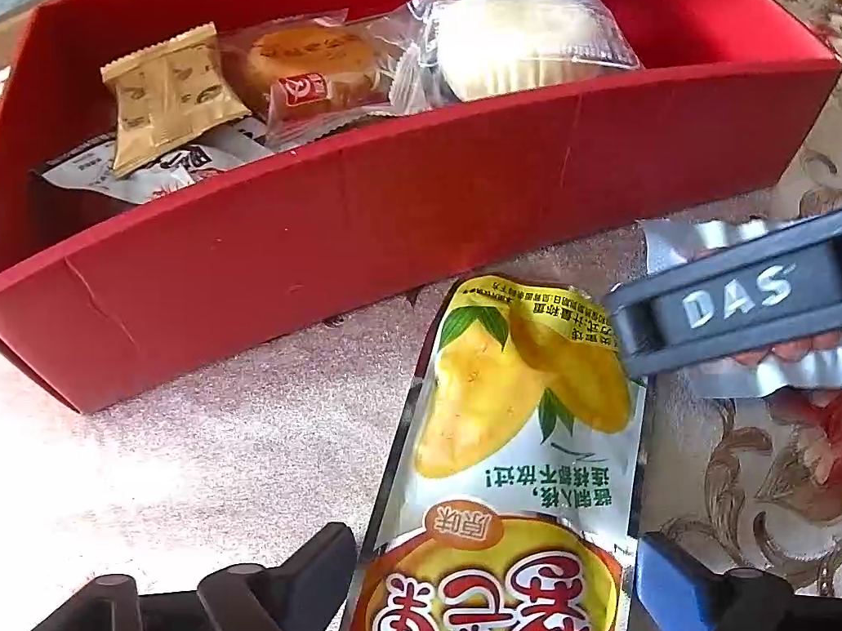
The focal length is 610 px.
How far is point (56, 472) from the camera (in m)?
0.156
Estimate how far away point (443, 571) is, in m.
0.139
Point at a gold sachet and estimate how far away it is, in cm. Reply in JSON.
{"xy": [171, 89], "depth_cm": 17.4}
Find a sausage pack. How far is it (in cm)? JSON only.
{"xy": [820, 366], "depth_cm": 18.5}
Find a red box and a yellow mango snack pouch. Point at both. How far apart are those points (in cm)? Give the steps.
Red box: pixel (371, 244), depth ≈ 16.1 cm
Yellow mango snack pouch: pixel (510, 505), depth ≈ 14.7 cm
Gap across the image ≈ 7.8 cm
Depth gap = 16.1 - 14.7 = 1.4 cm
Distance = sqrt(gap across the image^2 + depth gap^2) = sqrt(7.8^2 + 1.4^2) = 7.9 cm
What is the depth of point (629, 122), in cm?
15.8
